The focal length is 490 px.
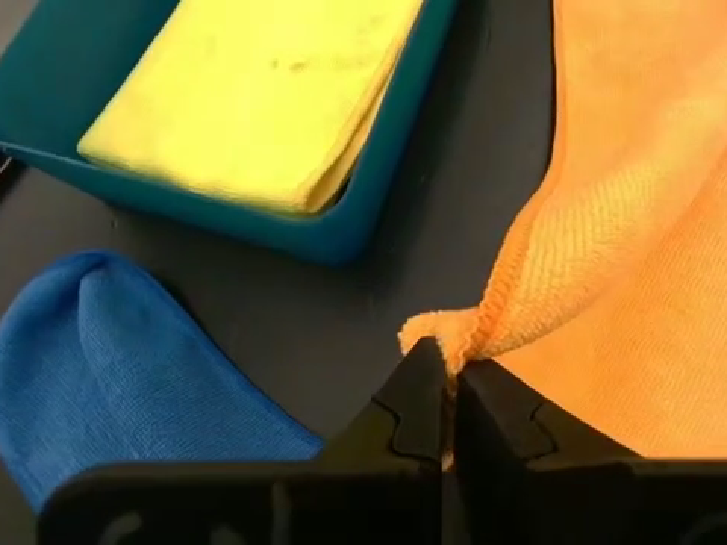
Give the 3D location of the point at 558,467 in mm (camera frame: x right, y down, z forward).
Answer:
(21, 21, 50)

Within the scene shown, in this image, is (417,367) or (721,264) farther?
(721,264)

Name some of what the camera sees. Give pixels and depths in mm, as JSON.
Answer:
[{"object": "orange towel", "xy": [698, 227], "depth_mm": 217}, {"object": "yellow towel", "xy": [261, 91], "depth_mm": 279}, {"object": "blue towel", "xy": [109, 380], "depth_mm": 225}]

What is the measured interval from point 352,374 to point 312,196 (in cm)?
8.8

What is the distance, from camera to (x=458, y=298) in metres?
0.239

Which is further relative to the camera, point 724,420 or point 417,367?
point 724,420

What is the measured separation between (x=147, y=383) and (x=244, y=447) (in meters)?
0.054

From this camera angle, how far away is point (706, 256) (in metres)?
0.213

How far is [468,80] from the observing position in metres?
0.280

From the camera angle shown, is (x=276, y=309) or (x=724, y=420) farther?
(x=276, y=309)

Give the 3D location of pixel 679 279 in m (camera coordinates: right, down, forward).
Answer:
(0.144, 0.003, 0.212)

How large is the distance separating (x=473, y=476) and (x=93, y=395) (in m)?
0.212

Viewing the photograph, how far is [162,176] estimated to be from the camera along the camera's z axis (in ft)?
0.874

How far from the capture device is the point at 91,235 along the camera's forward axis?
291 millimetres

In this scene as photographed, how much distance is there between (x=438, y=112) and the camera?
0.905 ft

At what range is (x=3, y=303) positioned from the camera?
28.5 cm

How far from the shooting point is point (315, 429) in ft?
0.754

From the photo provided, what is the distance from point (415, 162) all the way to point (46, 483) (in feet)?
0.782
